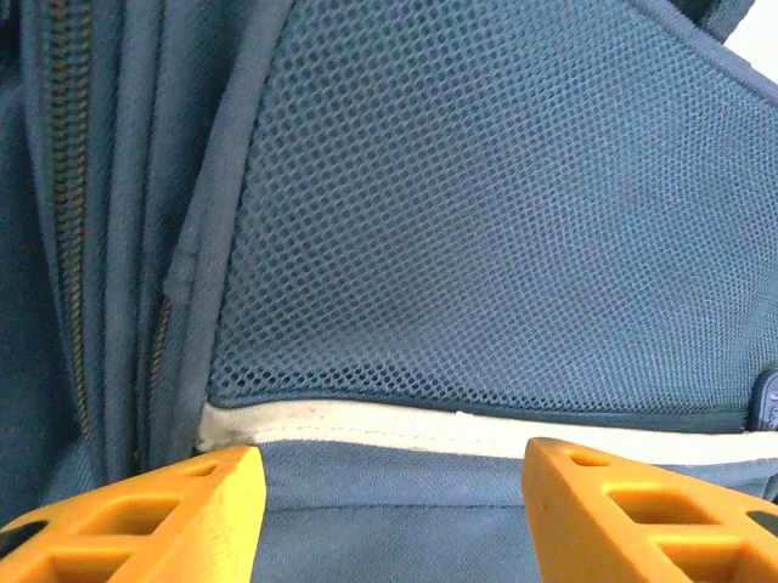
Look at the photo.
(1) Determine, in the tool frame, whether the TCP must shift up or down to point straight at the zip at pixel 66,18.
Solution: You'd move up.
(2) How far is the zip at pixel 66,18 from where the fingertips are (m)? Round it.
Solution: Around 0.09 metres, I'd say.
